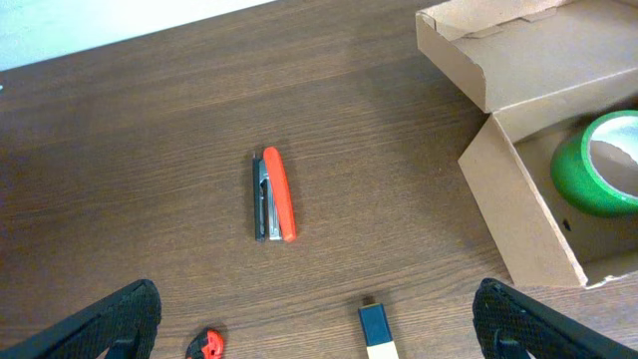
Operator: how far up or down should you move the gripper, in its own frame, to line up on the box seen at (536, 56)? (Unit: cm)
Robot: 4.5 centimeters up
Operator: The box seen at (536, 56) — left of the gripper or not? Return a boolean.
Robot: false
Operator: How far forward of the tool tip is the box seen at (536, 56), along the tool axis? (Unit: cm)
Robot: 24.4 centimeters
